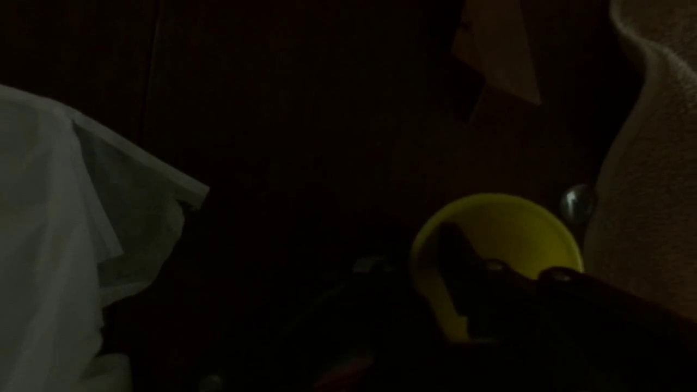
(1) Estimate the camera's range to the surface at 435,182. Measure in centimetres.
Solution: 17.7 cm.
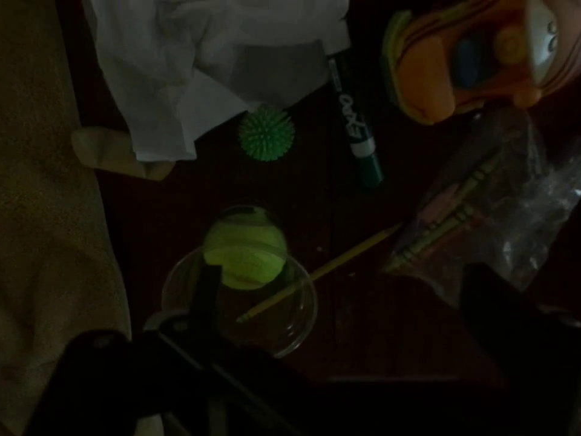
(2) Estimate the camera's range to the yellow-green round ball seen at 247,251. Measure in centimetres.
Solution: 28.2 cm.
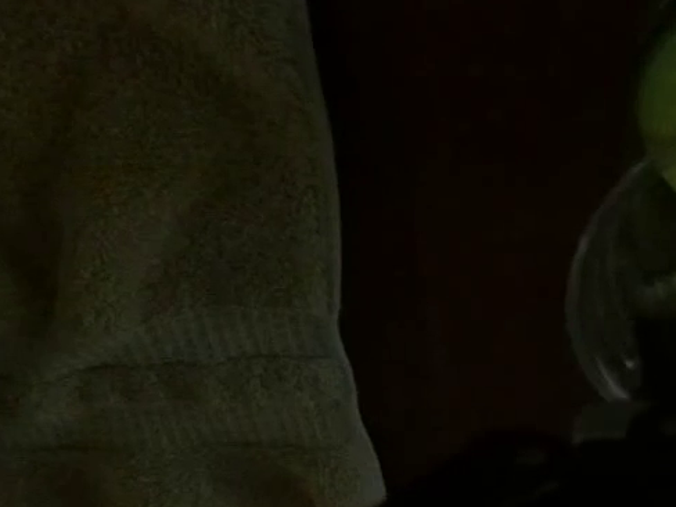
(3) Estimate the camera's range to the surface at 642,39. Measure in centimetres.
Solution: 25.5 cm.
